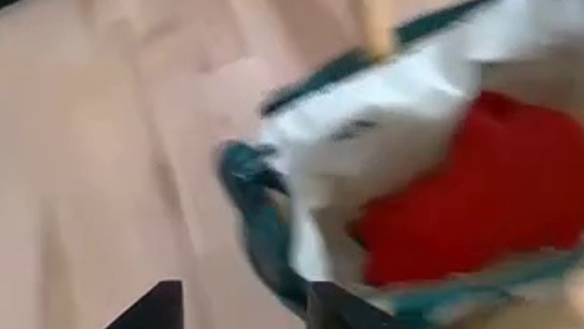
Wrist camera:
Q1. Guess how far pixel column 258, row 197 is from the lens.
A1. Around 10.7 inches.

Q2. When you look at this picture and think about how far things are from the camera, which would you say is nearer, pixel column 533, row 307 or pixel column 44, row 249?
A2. Pixel column 533, row 307 sits closer.

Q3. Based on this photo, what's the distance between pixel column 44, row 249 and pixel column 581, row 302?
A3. The distance is about 13.9 inches.

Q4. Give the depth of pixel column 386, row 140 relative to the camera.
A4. 12.1 inches.

